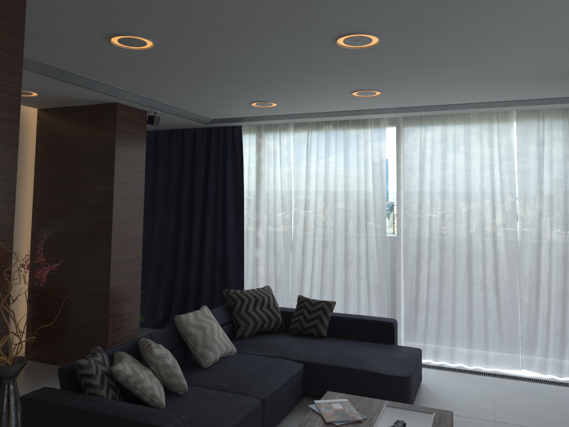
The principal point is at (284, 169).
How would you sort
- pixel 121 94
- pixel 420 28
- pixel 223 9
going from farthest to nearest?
1. pixel 121 94
2. pixel 420 28
3. pixel 223 9

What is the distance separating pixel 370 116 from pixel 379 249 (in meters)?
1.45

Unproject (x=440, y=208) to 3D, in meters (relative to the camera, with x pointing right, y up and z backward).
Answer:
(1.62, -0.40, -5.10)

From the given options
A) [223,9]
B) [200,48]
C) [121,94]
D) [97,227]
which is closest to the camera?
[223,9]

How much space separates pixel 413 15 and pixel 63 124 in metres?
3.82

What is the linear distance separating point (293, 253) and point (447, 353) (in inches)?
76.6

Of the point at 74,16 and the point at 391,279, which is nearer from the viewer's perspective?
the point at 74,16

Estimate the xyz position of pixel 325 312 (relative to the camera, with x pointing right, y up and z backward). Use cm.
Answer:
(40, -139, -478)

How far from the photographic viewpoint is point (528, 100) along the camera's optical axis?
4.37 meters

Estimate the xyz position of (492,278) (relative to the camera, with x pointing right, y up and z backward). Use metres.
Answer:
(2.07, -1.08, -4.90)

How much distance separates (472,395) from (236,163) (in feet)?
11.5

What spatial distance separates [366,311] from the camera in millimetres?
5397

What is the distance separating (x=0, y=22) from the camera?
5.31ft

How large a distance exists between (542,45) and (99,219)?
3.96 metres

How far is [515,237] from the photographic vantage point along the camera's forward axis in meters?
4.82

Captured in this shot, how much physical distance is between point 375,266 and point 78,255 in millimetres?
3082

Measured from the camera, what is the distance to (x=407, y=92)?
4.16m

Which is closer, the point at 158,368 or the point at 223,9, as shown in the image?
the point at 223,9

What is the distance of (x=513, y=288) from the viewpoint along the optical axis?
4.80 meters

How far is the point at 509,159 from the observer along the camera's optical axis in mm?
4891

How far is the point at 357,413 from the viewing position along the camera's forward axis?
2924 millimetres

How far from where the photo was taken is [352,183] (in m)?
5.57

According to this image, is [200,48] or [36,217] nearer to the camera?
[200,48]
